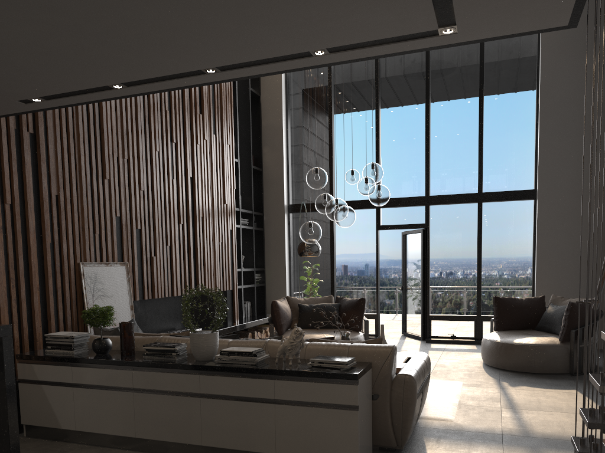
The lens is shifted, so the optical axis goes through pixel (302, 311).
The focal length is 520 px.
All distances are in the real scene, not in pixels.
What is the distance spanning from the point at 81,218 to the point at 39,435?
7.19ft

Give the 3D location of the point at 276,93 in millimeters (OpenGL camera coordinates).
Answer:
(-469, 3965, -9432)

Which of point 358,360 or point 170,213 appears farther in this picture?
point 170,213

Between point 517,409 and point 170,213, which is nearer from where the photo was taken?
point 517,409

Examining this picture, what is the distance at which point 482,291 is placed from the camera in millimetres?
8772

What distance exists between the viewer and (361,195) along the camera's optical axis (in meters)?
9.34

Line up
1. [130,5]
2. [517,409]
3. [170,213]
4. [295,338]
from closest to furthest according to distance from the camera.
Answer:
[130,5] < [295,338] < [517,409] < [170,213]

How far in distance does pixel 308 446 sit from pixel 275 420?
282mm

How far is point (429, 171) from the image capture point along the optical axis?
29.0ft

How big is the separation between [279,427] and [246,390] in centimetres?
34

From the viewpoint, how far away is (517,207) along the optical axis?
8462 mm

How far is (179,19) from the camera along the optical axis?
2630 mm

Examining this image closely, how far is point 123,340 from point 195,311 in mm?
3946

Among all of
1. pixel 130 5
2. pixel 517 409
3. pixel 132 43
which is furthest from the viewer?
pixel 517 409

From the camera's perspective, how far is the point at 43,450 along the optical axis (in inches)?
156

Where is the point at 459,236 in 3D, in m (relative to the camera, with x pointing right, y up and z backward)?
(2.68, 1.27, -8.82)

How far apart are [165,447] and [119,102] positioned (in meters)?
3.95

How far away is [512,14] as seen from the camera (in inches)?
104

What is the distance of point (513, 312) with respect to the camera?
23.8 feet

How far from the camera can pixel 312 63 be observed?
3244mm

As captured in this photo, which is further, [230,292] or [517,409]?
[230,292]

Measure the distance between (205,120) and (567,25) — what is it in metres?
5.52

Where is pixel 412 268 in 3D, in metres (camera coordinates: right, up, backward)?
(2.03, 0.78, -9.51)
